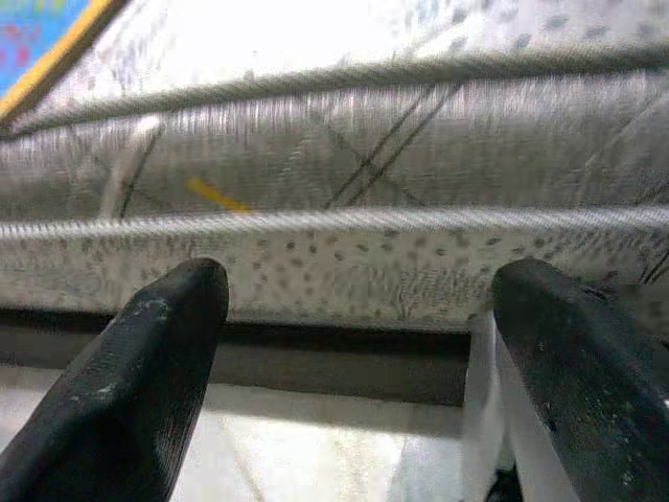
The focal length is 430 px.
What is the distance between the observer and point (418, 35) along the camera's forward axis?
0.581 feet

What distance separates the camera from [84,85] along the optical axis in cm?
22.7

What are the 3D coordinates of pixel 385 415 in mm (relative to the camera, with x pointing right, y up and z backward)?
(57, -193, -502)

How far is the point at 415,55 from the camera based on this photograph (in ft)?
0.566

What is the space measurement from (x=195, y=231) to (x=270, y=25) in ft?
0.391

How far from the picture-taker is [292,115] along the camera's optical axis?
0.627 ft

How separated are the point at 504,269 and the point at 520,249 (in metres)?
0.122

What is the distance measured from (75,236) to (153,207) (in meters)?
0.075

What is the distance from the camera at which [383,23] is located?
7.31 inches

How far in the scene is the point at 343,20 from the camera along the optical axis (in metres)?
0.194

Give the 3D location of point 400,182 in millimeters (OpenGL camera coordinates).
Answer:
(29, 32, -197)

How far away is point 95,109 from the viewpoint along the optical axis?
8.65 inches

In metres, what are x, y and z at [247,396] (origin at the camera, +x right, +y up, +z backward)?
(-0.114, -0.185, -0.544)

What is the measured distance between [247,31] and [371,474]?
452 millimetres

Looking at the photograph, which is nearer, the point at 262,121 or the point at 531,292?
the point at 531,292

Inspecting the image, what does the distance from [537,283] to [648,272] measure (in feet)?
0.563

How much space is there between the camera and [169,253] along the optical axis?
27.7 centimetres

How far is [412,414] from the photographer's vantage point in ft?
1.625

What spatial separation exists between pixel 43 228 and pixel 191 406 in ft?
0.864

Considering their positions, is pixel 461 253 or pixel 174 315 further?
pixel 461 253

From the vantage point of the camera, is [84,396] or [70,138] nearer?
[84,396]

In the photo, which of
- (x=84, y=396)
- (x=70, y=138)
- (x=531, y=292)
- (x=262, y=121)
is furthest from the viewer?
(x=70, y=138)

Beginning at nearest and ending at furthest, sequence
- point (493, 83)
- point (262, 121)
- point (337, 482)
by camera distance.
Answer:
point (493, 83) < point (262, 121) < point (337, 482)
